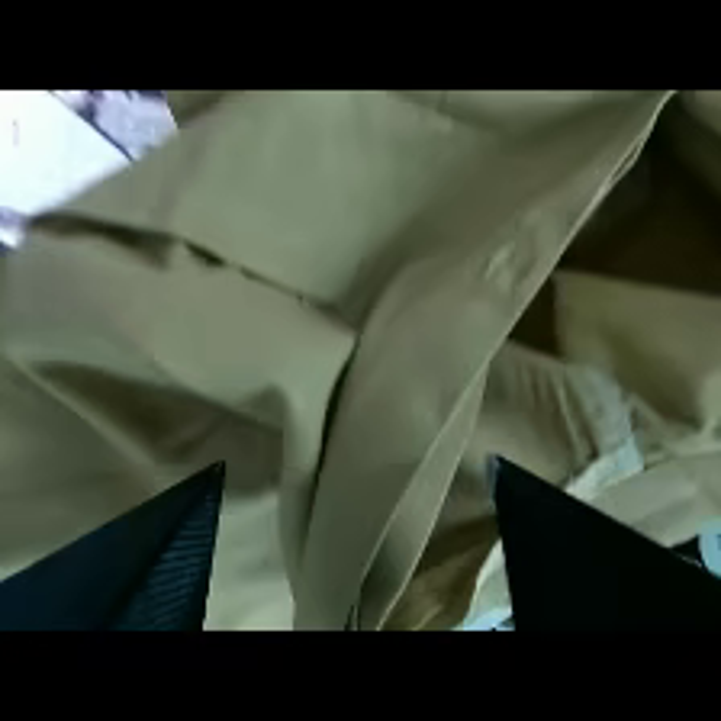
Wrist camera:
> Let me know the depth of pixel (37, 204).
9.6 in.
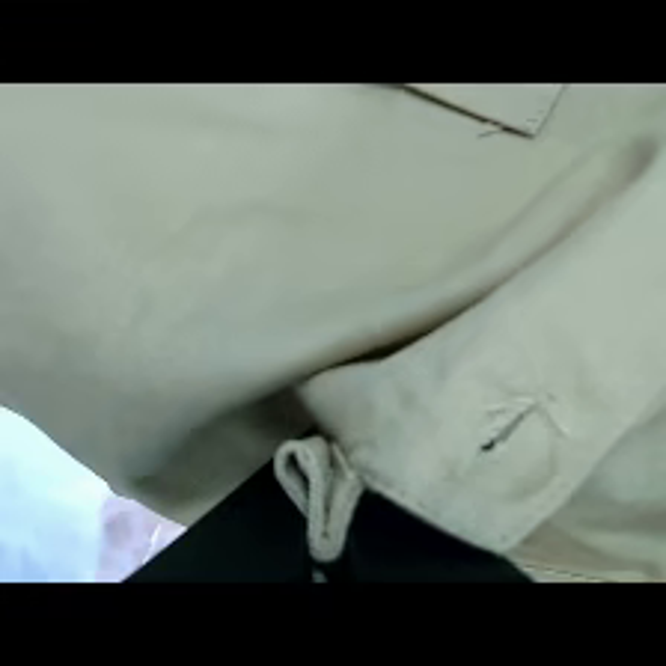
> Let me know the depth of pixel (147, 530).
12.7 in.
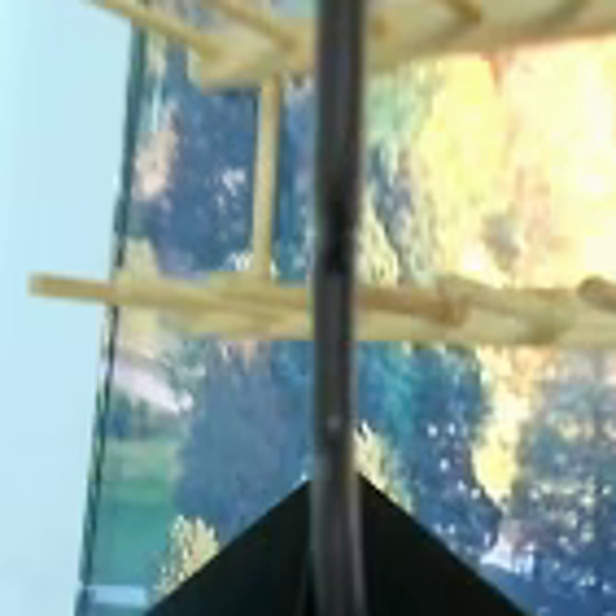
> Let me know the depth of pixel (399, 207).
15.4 in.
